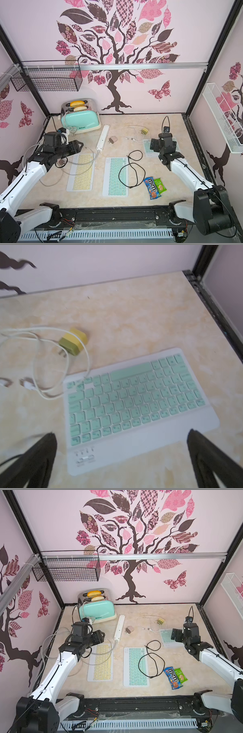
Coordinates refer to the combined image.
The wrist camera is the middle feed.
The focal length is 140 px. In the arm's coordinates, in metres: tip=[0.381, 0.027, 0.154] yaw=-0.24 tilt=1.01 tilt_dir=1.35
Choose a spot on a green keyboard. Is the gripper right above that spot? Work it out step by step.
Green keyboard: pixel (133, 400)
Going straight down, the gripper lands at: (123, 445)
Offset right in the picture: about 0.018 m
Offset up in the picture: about 0.066 m
Picture right, in the arm's axes = (cos(yaw), sin(yaw)) = (cos(-0.24), sin(-0.24)) = (0.971, -0.238)
Picture up, in the arm's axes = (-sin(yaw), cos(yaw)) = (0.238, 0.971)
Move = offset right * picture right + offset up * picture up = 0.018 * (0.971, -0.238) + 0.066 * (0.238, 0.971) = (0.033, 0.060) m
Target = tip + move = (0.381, 0.027) + (0.033, 0.060) = (0.414, 0.087) m
Length of the move = sqrt(0.033^2 + 0.060^2) = 0.068 m
Lined up (within 0.02 m)? 0.068 >= 0.02, so no
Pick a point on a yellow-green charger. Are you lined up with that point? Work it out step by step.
Yellow-green charger: pixel (73, 344)
Going straight down, the gripper lands at: (123, 445)
Offset right in the picture: about -0.103 m
Offset up in the picture: about 0.168 m
Picture right, in the arm's axes = (cos(yaw), sin(yaw)) = (cos(-0.24), sin(-0.24)) = (0.971, -0.238)
Picture up, in the arm's axes = (-sin(yaw), cos(yaw)) = (0.238, 0.971)
Move = offset right * picture right + offset up * picture up = -0.103 * (0.971, -0.238) + 0.168 * (0.238, 0.971) = (-0.060, 0.188) m
Target = tip + move = (0.381, 0.027) + (-0.060, 0.188) = (0.321, 0.215) m
Length of the move = sqrt((-0.060)^2 + 0.188^2) = 0.197 m
Lined up (within 0.02 m)? 0.197 >= 0.02, so no
